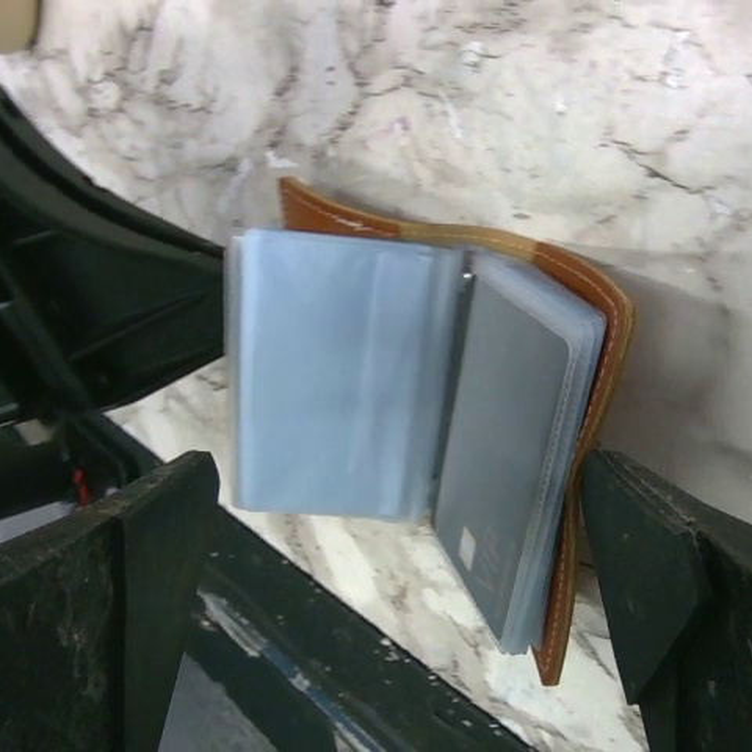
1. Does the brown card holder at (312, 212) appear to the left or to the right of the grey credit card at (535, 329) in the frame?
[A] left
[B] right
A
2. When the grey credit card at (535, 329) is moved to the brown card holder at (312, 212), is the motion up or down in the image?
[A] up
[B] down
A
